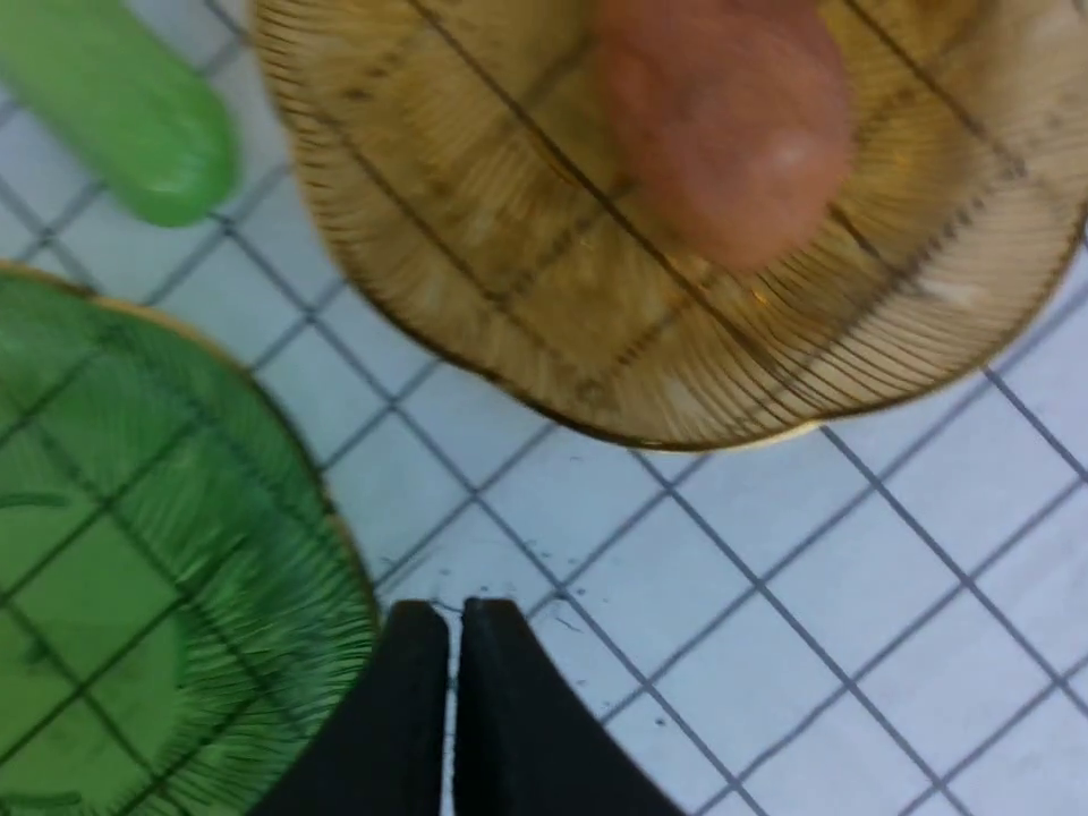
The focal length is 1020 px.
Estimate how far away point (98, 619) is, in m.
0.341
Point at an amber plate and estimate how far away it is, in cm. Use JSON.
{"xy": [499, 241], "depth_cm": 32.8}
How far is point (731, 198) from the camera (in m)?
0.274
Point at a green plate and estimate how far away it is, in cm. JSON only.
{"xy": [41, 613], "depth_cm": 34.3}
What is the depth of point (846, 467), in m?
0.320
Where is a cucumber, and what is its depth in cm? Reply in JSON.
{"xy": [101, 81], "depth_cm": 30.3}
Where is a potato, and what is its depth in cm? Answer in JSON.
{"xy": [721, 69], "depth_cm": 26.5}
